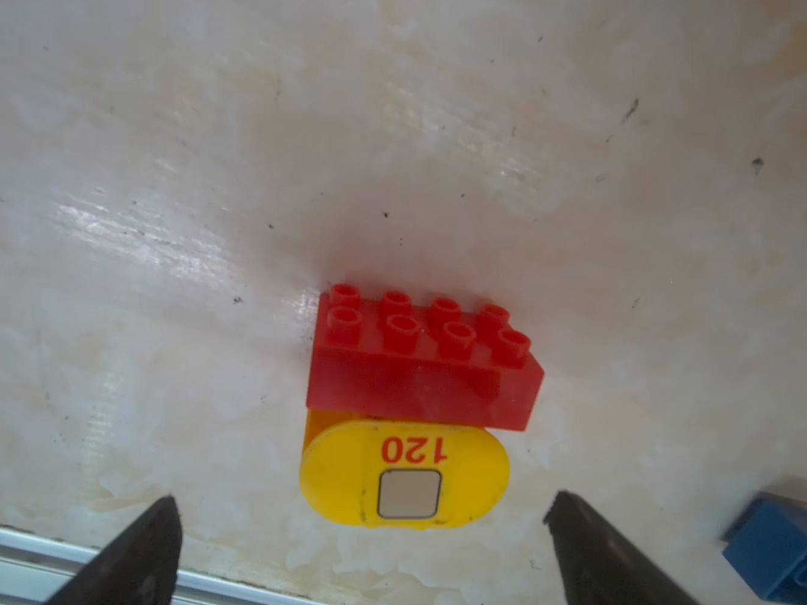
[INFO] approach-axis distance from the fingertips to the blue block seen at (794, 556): 0.034 m
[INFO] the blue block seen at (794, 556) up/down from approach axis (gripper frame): 0.071 m down
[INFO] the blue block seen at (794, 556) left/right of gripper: right
